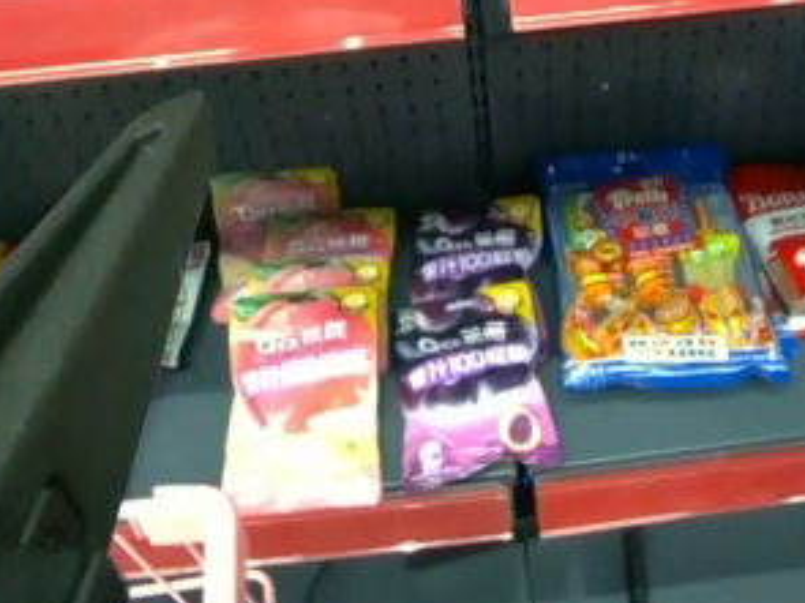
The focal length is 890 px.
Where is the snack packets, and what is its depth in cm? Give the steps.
Pixel: (650, 276)
Endpoints: (560, 280), (747, 260)
Size in the image = √((747 − 560)² + (280 − 260)²) = 188 px
True size ≈ 15.0 cm
Distance from the camera = focal length × true size ÷ size in the image = 890 × 15.0 ÷ 188 = 71.0 cm
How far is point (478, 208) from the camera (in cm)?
78.3
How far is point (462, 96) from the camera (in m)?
0.748
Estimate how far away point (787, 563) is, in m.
0.947
